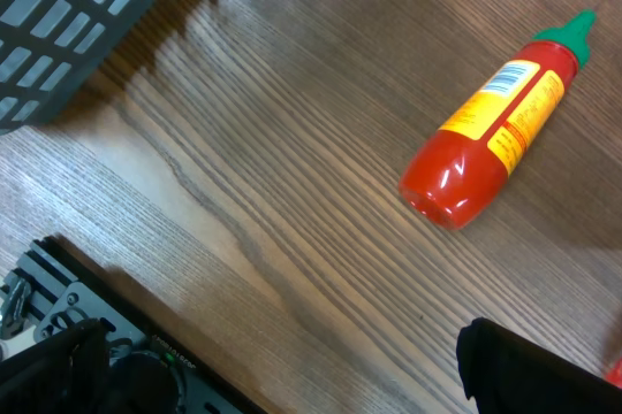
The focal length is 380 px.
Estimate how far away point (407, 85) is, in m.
0.301
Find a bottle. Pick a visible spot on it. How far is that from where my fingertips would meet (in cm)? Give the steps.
Where the fingertips would meet: at (285, 340), depth ≈ 9.5 cm
Bottle: at (465, 161), depth ≈ 25.0 cm
Forward = object depth - fingertip depth = 25.0 - 9.5 = 15.5 cm
Right of the fingertips ≈ 12.0 cm
Down from the fingertips ≈ -6.5 cm
Total distance = sqrt(forward^2 + right^2 + down^2) = sqrt(15.5^2 + 12.0^2 + (-6.5)^2) = 20.7 cm
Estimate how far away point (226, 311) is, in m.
0.327
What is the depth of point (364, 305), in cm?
31.9
